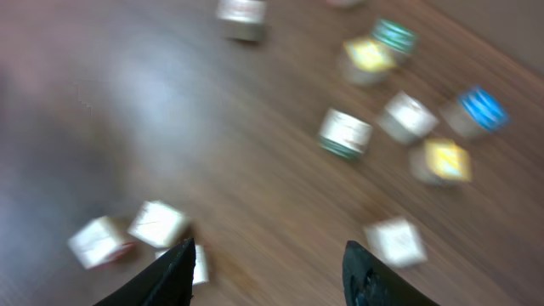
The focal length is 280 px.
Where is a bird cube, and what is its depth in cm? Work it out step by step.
Location: (159, 224)
Edges: (149, 243), (169, 207)
Size in pixels = √((169 - 149)² + (243 - 207)²) = 41 px
True size ≈ 3.2 cm
Distance from the camera = focal length · true size / size in pixels = 280 · 3.2 / 41 = 21.9 cm
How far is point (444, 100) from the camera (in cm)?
30.1
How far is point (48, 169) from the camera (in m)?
0.263
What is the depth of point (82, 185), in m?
0.261
